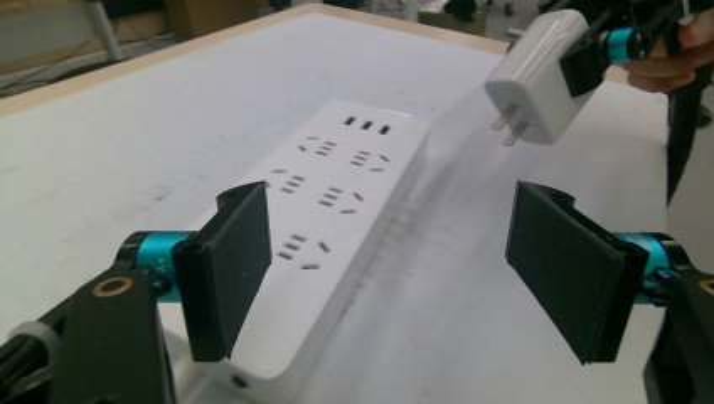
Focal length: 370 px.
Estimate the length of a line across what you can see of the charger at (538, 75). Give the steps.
True size ≈ 4.5 cm
Edge pixels: (510, 53), (579, 108)
Size in pixels = √((579 − 510)² + (108 − 53)²) = 88 px
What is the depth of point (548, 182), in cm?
27.5
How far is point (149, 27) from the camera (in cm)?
233.0
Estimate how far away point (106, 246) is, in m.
0.217
